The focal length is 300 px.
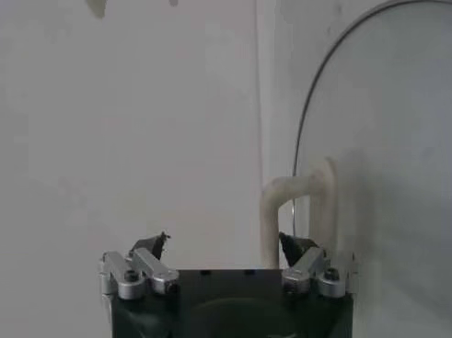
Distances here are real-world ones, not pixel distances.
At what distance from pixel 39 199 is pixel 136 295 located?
434 millimetres

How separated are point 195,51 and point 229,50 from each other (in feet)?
0.191

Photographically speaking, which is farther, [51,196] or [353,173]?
[51,196]

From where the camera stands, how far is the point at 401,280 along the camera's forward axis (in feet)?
0.537

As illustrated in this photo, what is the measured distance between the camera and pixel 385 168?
17.2 centimetres

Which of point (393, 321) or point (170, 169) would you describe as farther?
point (170, 169)

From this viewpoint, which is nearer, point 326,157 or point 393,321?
point 393,321

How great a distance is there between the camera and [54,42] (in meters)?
0.468

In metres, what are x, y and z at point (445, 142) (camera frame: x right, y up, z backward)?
(0.092, 0.011, -0.132)

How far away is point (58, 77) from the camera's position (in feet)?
1.552

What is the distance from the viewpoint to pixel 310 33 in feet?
0.899

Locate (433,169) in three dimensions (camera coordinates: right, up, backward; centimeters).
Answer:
(9.2, 0.0, -13.9)

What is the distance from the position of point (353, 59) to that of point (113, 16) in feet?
1.392

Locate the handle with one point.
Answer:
(272, 220)

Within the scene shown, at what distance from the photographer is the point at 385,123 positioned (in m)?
0.169

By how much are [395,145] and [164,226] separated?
1.442 feet

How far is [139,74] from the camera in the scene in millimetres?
496

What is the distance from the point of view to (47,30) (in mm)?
464
